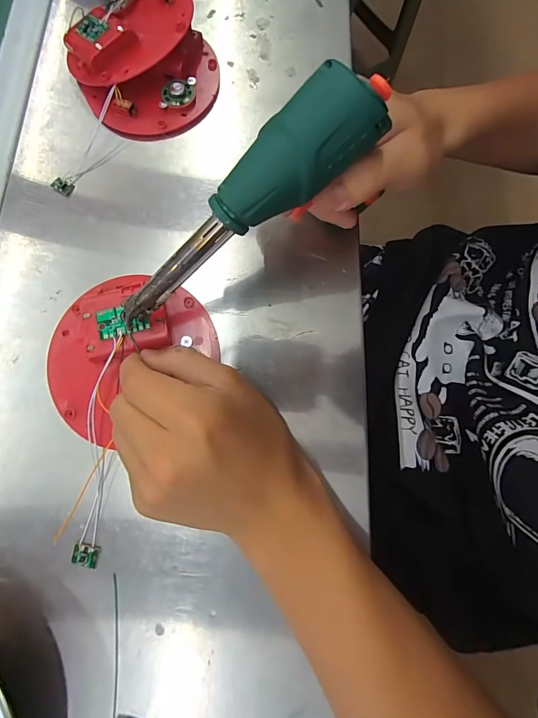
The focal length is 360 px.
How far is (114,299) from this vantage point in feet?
0.788

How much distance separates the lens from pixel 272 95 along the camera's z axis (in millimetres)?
289

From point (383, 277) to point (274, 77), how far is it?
220 millimetres

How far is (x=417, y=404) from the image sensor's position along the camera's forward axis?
0.332 meters

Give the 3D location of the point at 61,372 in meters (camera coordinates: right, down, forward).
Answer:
(-0.152, 0.007, 0.248)

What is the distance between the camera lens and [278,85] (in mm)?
290

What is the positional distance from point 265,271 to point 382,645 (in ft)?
0.799

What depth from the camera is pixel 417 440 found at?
0.329 meters

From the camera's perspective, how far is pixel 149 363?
0.224 meters

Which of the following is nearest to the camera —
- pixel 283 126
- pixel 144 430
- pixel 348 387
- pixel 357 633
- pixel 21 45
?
pixel 283 126

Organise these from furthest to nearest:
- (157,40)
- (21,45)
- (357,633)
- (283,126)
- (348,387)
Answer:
(348,387)
(21,45)
(157,40)
(357,633)
(283,126)

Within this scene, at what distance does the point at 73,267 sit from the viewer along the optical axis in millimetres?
258

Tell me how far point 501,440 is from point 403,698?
15.4 cm

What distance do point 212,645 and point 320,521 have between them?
115 mm

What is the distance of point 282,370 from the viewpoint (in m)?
0.583

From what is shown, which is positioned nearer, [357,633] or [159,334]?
[357,633]

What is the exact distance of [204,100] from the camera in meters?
0.275

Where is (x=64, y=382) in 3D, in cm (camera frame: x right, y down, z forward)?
(-14.9, 1.4, 24.8)

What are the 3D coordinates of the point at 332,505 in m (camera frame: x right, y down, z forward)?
(0.031, 0.078, 0.237)

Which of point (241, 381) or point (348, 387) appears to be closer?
point (241, 381)

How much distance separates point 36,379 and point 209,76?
0.297 m

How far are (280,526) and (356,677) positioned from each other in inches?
2.76

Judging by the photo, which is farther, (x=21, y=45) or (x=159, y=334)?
(x=21, y=45)
